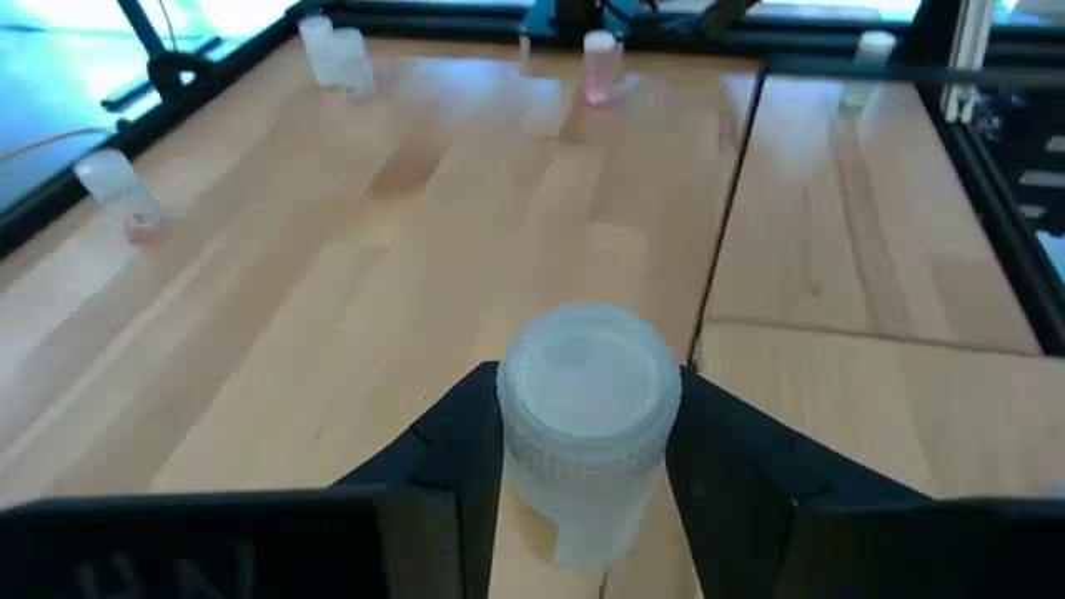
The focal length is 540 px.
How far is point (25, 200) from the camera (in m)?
0.429
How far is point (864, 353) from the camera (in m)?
0.263
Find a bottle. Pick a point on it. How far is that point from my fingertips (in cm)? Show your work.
Where the fingertips would meet: pixel (587, 399), depth ≈ 11.0 cm
Bottle: pixel (108, 177), depth ≈ 38.3 cm
Ahead = object depth - fingertip depth = 38.3 - 11.0 = 27.3 cm
Right of the fingertips ≈ -31.9 cm
Down from the fingertips ≈ -11.1 cm
Total distance = sqrt(ahead^2 + right^2 + down^2) = sqrt(27.3^2 + (-31.9)^2 + (-11.1)^2) = 43.4 cm
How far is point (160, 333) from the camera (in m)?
0.353
